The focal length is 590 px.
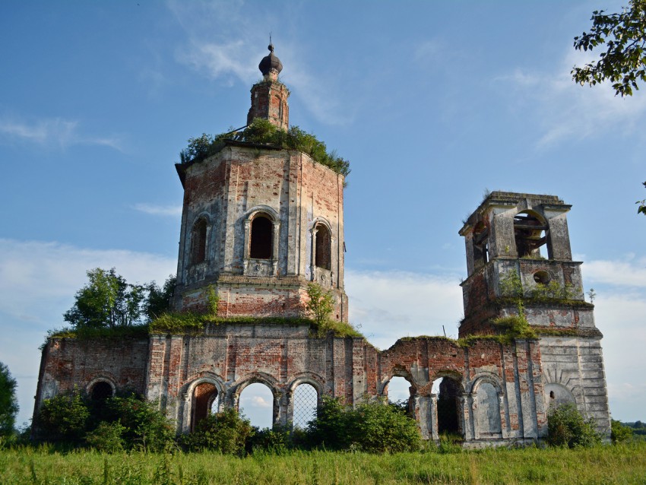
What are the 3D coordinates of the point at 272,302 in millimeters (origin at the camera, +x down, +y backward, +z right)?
(1659, -16312, -1405)

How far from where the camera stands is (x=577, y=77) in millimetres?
8219

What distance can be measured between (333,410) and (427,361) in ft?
10.4

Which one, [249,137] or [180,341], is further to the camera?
[249,137]

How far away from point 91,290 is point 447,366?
1114cm

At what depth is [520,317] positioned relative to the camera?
17.7 m

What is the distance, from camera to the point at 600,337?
18125 mm

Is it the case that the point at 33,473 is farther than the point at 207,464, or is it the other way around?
the point at 207,464

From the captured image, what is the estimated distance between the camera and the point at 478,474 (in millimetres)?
11617

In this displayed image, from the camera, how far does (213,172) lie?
1797 centimetres

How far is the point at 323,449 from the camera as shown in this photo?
1383cm

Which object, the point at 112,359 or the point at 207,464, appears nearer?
the point at 207,464

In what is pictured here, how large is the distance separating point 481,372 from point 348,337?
3.98m

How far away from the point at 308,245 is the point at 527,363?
7.05 meters

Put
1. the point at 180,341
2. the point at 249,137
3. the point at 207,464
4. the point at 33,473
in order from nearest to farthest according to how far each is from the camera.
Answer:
the point at 33,473, the point at 207,464, the point at 180,341, the point at 249,137

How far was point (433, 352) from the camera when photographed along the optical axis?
16250 millimetres

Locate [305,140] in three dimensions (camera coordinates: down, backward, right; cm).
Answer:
(-316, -1814, -53)

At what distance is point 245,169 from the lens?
692 inches

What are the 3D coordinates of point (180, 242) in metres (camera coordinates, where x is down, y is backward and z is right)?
(0.01, -18.08, -4.39)

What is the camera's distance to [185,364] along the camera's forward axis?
1516 centimetres

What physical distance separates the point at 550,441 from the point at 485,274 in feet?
19.3

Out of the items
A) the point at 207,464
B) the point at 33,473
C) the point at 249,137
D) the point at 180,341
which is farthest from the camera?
the point at 249,137

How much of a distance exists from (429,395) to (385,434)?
6.91 feet
